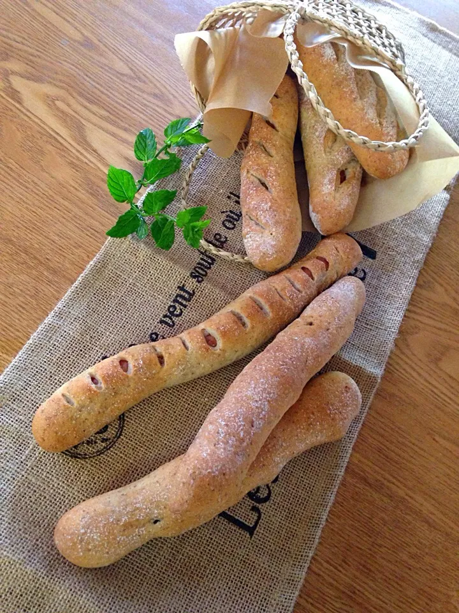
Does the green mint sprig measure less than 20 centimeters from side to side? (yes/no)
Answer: Yes
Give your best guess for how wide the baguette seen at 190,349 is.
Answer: 3.6 centimeters
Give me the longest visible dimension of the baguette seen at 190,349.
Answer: 29.7 centimeters
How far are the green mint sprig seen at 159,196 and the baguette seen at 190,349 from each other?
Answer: 13.0 centimeters
